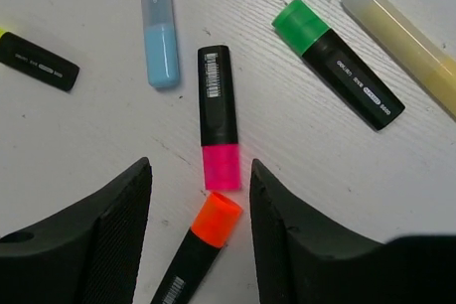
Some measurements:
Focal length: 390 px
the pink highlighter at (219, 123) span across - 26 millimeters
length (the pink highlighter at (219, 123)) - 105 millimeters
range to the pink highlighter at (219, 123) - 280 millimeters
the orange highlighter at (210, 231) depth - 278 millimeters
3D dist the yellow highlighter at (446, 80) to the orange highlighter at (210, 231) - 185 millimeters
the light-blue marker vs the yellow highlighter at (446, 80) nearer - the yellow highlighter
